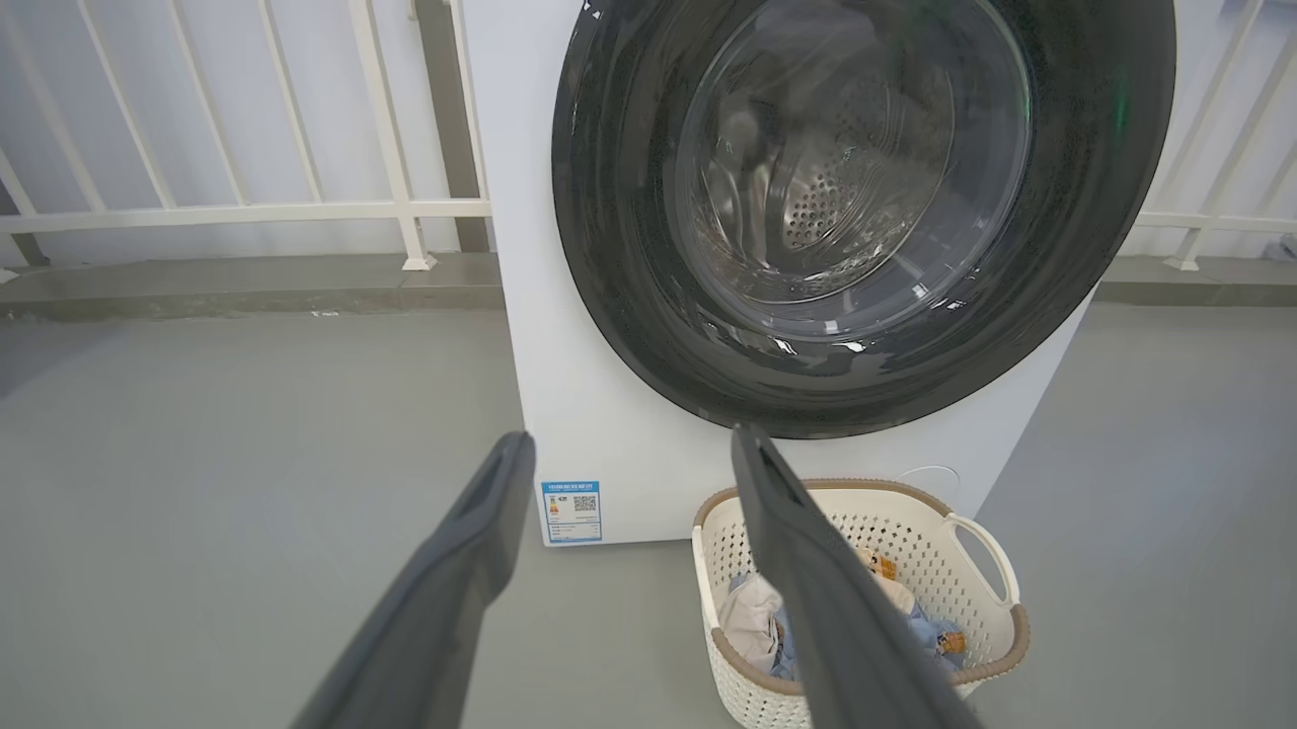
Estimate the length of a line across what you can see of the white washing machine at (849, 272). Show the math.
True size: about 51.2 cm
Edges: (502, 272), (1101, 272)
Size in pixels = 1101 - 502 = 599 px
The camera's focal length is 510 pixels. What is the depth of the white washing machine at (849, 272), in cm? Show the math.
Depth = focal length * true size / size in pixels = 510 * 51.2 / 599 = 43.6 cm
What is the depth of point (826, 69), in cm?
39.7
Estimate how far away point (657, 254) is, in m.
0.415
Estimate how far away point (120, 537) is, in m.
0.640
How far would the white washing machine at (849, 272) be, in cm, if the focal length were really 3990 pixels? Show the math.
Depth = focal length * true size / size in pixels = 3990 * 51.2 / 599 = 341.0 cm
